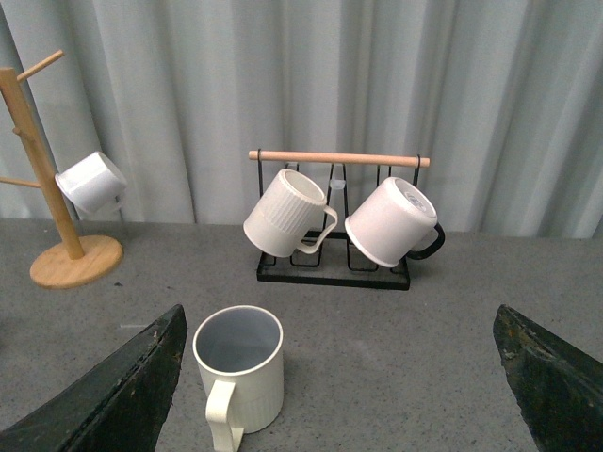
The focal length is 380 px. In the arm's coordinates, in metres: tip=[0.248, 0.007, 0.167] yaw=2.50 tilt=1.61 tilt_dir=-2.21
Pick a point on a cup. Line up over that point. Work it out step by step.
Cup: pixel (237, 343)
Going straight down, the gripper lands: below the image
Offset right in the image ≈ -0.085 m
Offset up in the image ≈ 0.220 m
Image right, in the arm's axes = (cos(yaw), sin(yaw)) = (cos(2.50), sin(2.50)) = (-0.801, 0.598)
Image up, in the arm's axes = (-sin(yaw), cos(yaw)) = (-0.598, -0.801)
Move = offset right · image right + offset up · image up = -0.085 · (-0.801, 0.598) + 0.220 · (-0.598, -0.801) = (-0.063, -0.227) m
Goal = tip + move = (0.248, 0.007) + (-0.063, -0.227) = (0.185, -0.220) m
Distance to move = √((-0.063)² + (-0.227)²) = 0.236 m
Lined up before the move (within 0.02 m)? 0.236 ≥ 0.02, so no
